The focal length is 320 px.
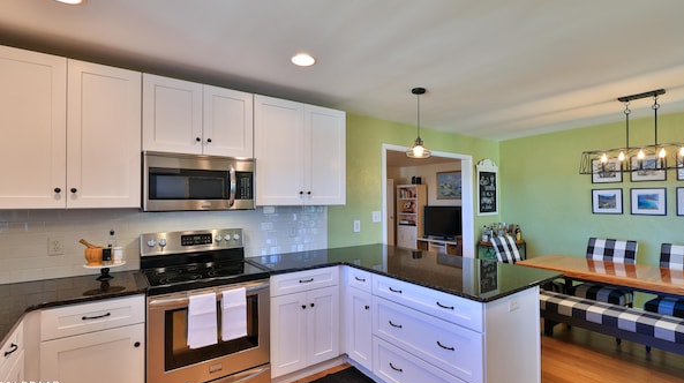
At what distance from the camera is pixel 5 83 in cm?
175

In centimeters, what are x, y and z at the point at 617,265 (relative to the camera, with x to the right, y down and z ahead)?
(271, 73, 309)

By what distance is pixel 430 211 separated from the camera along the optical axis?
7.11 meters

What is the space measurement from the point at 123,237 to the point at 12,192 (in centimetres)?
64

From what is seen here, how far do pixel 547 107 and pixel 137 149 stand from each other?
357 cm

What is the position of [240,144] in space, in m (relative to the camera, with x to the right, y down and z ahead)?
(-0.75, -0.35, 2.44)

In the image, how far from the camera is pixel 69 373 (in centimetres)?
166

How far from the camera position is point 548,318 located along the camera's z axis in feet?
9.77

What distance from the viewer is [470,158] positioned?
458 cm

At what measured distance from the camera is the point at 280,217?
9.51 ft

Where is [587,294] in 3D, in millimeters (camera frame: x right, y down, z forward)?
(2431, 1022, 3114)

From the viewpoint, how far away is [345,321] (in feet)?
8.51

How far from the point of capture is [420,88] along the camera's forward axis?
8.61 ft

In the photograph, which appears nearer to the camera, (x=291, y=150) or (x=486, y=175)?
(x=291, y=150)

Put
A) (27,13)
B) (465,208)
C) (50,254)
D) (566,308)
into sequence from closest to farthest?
(27,13), (50,254), (566,308), (465,208)

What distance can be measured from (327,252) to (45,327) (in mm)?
1927

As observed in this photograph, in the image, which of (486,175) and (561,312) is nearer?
(561,312)

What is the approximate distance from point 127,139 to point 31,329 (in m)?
1.11

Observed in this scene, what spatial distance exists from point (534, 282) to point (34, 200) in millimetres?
2827

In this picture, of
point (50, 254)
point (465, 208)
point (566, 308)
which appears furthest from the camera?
point (465, 208)

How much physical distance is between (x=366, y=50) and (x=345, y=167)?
4.18ft

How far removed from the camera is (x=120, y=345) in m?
1.77
